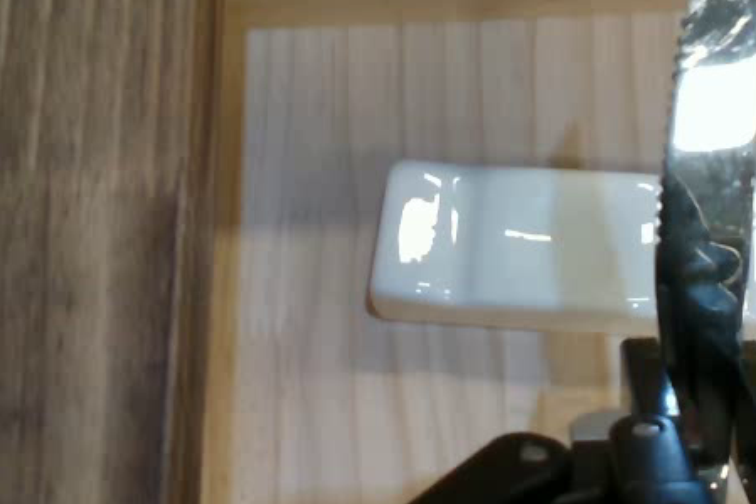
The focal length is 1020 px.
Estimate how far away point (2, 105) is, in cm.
19.1
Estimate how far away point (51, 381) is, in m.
0.177
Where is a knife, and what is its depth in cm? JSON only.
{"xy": [706, 194], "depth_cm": 16.1}
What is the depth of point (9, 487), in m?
0.172
